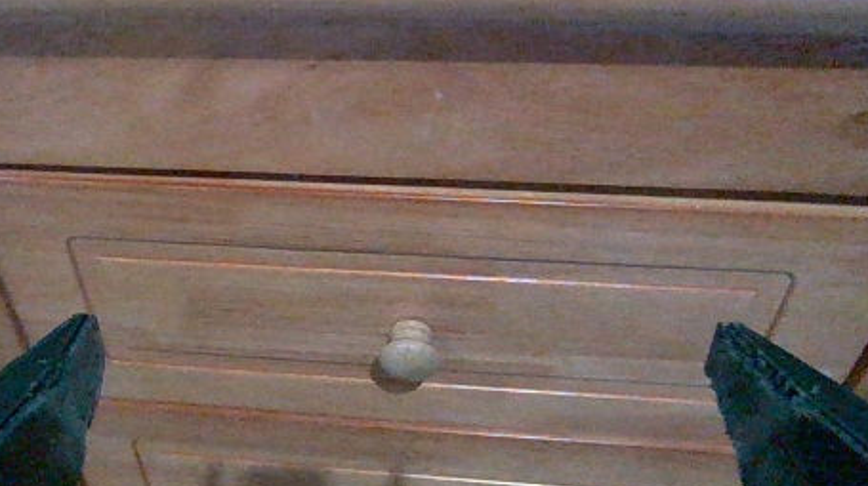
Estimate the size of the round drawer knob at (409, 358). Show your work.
True span ~ 2.9 cm
Edges: (409, 321), (409, 382)
Span in the image = 382 - 321 = 61 px
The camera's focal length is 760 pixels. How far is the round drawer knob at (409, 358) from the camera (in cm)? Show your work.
Depth = focal length * true span / span in the image = 760 * 2.9 / 61 = 36.1 cm
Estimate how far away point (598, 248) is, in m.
0.300
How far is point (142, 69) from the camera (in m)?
0.269
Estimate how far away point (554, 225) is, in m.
0.295
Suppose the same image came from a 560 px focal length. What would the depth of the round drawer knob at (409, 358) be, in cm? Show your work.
Depth = focal length * true span / span in the image = 560 * 2.9 / 61 = 26.6 cm
